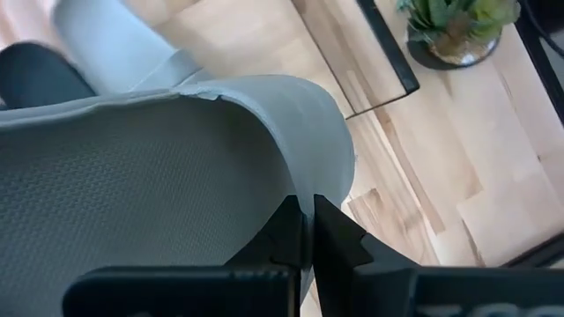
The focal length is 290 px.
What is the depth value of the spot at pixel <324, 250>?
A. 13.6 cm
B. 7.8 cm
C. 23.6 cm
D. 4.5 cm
B
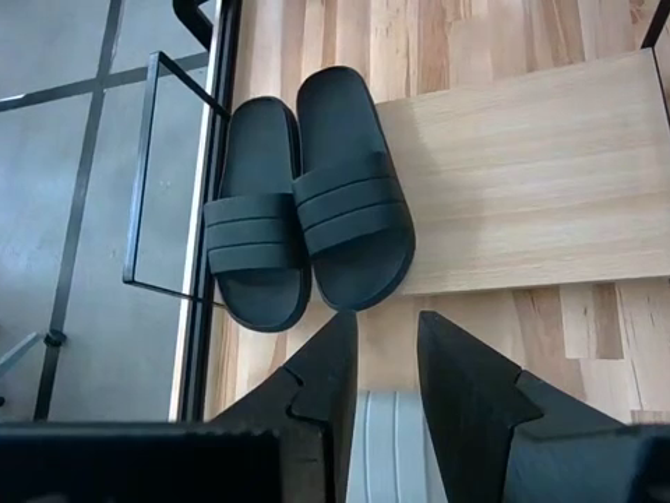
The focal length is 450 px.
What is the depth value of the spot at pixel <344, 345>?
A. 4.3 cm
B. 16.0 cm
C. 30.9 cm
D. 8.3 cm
D
